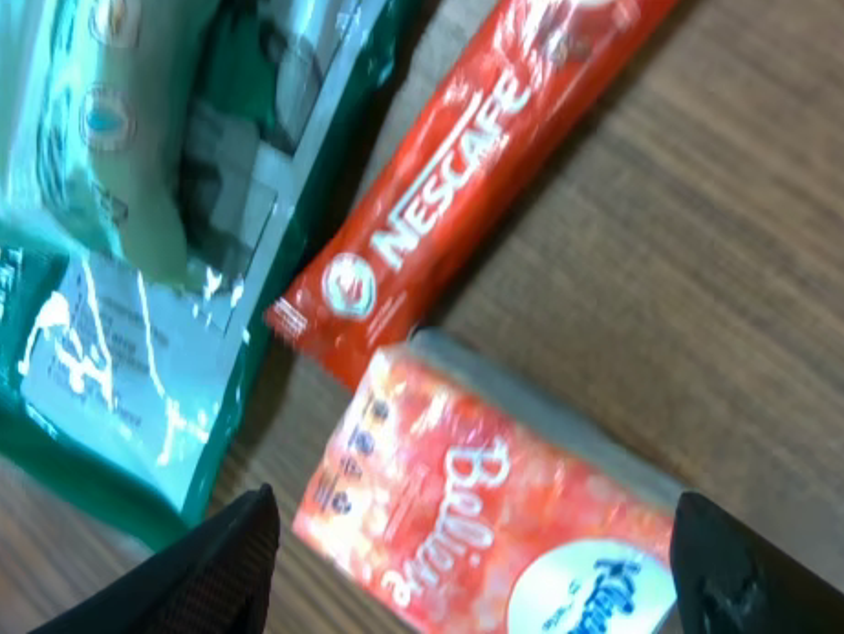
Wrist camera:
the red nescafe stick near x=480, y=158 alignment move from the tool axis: 0 cm right, 5 cm up
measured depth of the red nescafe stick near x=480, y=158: 12 cm
